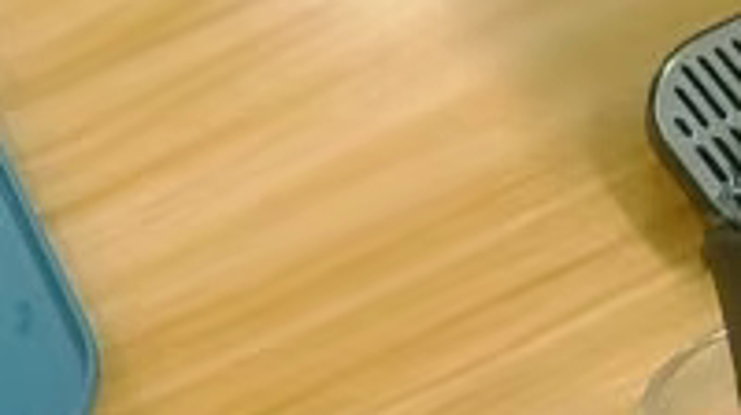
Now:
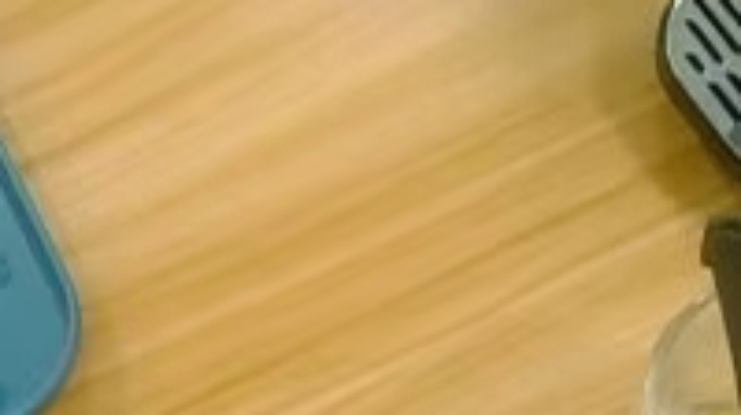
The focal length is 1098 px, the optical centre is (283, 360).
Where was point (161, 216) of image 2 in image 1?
[175, 266]
